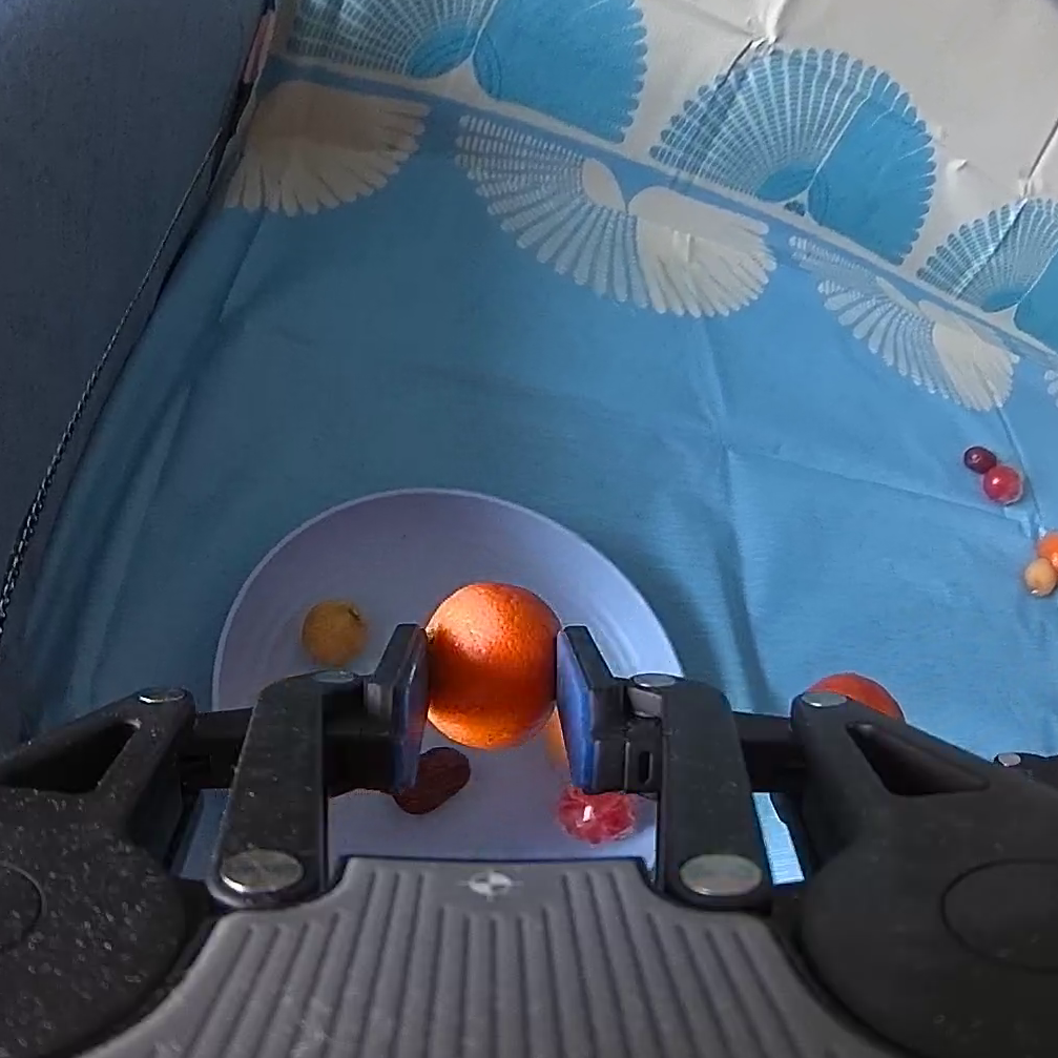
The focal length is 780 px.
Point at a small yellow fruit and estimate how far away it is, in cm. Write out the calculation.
Position in the image: (335, 633)
Edges: (301, 633), (367, 633)
Size in pixels = 367 - 301 = 66 px
Physical size ~ 2.7 cm
Distance from the camera = focal length * physical size / size in pixels = 780 * 2.7 / 66 = 31.9 cm
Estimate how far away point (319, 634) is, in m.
0.297
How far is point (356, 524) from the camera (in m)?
0.327
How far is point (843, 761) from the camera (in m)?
0.078
